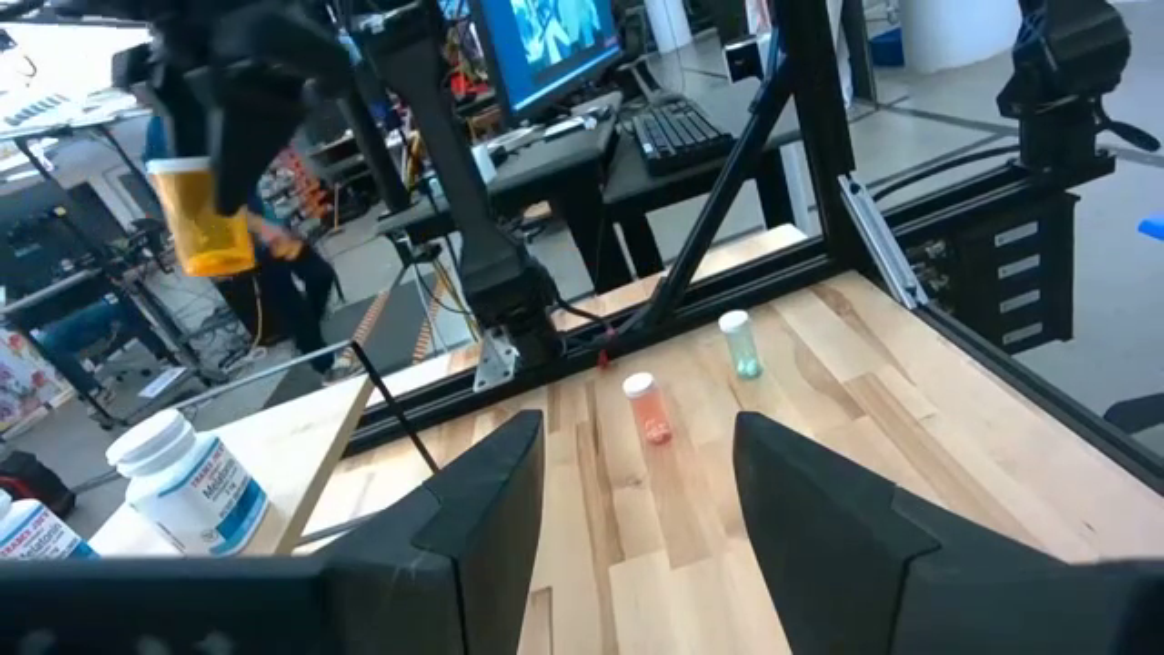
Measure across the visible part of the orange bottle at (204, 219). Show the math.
Physical size ≈ 6.7 cm
Edges: (184, 158), (224, 276)
Size in pixels = √((224 - 184)² + (276 - 158)²) = 125 px
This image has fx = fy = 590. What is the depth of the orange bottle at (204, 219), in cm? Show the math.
Distance from the camera = focal length × physical size / size in pixels = 590 × 6.7 / 125 = 31.6 cm
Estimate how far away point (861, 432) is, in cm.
43.7
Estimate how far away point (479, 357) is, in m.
0.772
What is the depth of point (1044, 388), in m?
0.407
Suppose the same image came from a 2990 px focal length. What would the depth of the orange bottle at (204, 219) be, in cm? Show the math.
Distance from the camera = focal length × physical size / size in pixels = 2990 × 6.7 / 125 = 160.3 cm
